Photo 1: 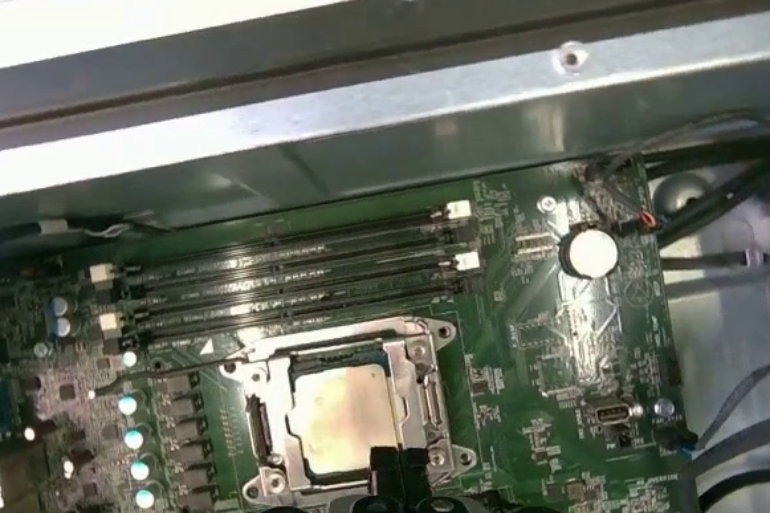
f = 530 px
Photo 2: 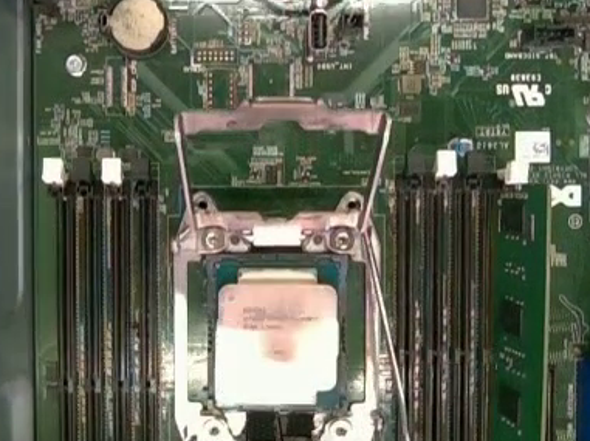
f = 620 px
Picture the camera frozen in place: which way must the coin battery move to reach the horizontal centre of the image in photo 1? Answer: Left
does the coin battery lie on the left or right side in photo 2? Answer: Left
